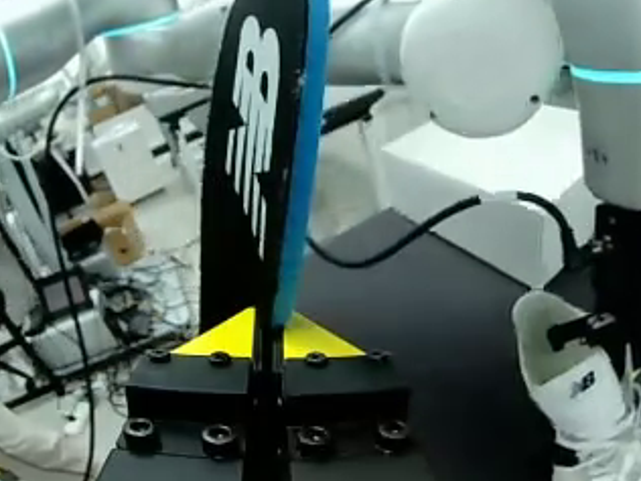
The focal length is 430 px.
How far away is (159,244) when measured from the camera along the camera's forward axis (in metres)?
2.917

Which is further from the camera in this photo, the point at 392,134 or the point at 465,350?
the point at 392,134

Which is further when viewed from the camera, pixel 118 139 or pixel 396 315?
pixel 118 139

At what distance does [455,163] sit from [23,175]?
6.181ft

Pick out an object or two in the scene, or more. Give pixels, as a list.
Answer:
- shoe (611, 459)
- insole (258, 136)

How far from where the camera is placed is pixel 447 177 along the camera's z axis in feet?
2.108

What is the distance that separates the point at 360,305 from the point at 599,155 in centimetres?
50.2

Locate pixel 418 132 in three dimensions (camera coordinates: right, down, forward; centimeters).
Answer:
(19.5, -20.4, 80.9)

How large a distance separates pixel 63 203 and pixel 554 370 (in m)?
4.571

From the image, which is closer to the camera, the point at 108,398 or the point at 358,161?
the point at 108,398

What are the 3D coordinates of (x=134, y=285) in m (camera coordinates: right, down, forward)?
(-1.003, 0.274, 2.205)

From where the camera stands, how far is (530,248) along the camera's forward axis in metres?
0.542

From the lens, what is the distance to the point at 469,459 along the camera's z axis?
15.94 inches

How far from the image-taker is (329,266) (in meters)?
0.784

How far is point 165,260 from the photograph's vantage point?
2.402 meters

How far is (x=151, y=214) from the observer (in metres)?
3.404

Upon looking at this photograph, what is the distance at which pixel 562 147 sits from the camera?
1.924ft

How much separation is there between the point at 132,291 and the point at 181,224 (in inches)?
42.59
